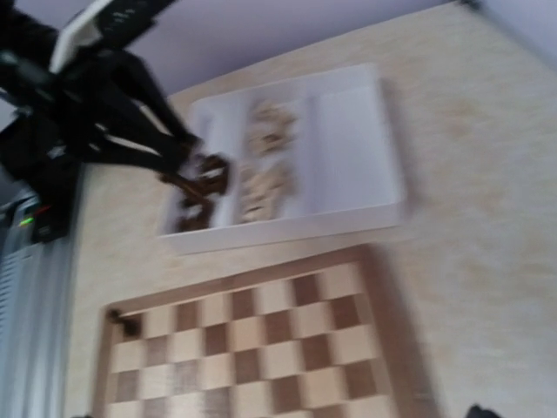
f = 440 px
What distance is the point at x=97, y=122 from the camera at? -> 27.0cm
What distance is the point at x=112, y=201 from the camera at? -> 60.9cm
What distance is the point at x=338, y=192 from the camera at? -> 49.7cm
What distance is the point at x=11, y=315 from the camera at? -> 50.9cm
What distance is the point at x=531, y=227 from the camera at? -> 39.8cm
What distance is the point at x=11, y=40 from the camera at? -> 26.6cm
